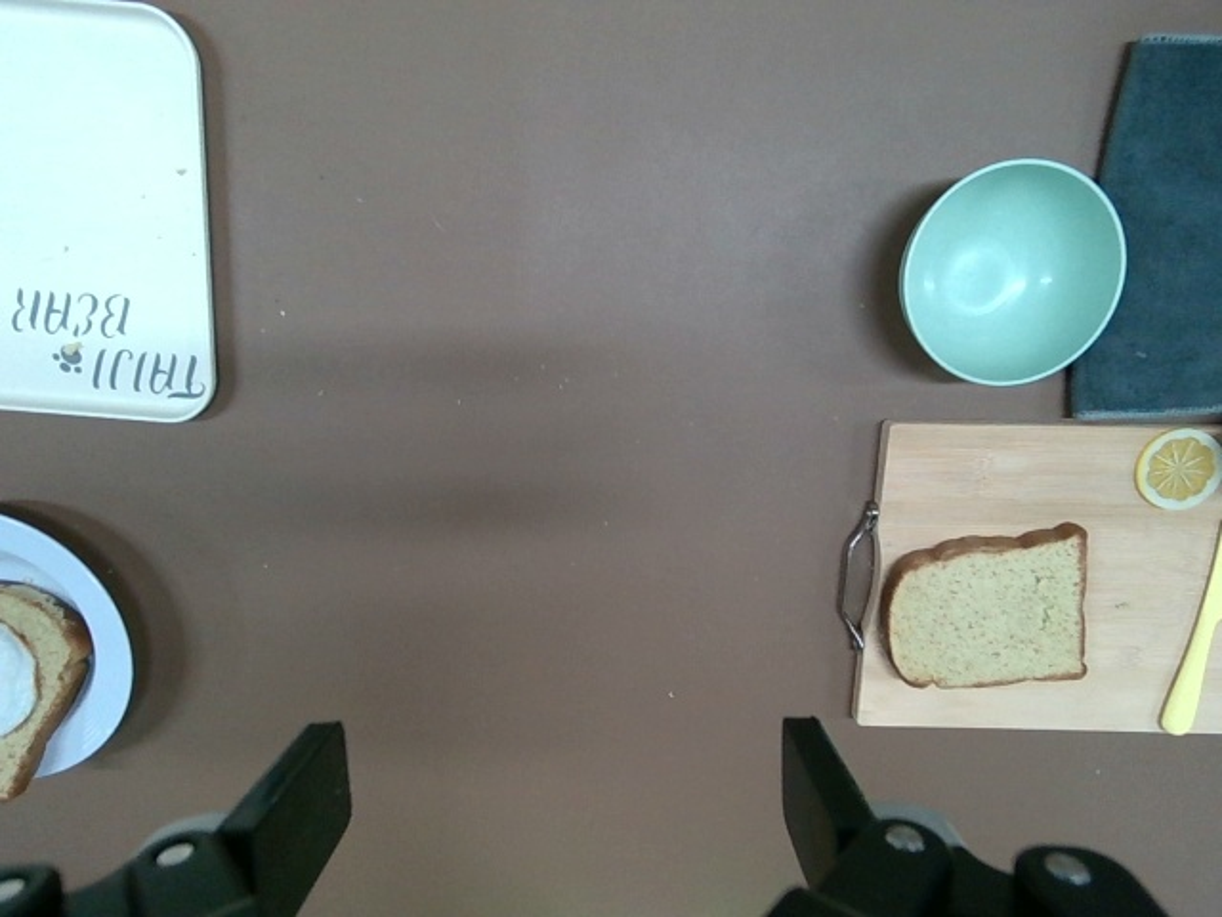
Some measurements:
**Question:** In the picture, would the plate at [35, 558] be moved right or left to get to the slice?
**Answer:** right

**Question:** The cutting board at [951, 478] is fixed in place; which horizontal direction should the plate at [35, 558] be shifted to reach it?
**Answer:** right

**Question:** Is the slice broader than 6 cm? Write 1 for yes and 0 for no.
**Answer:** 1

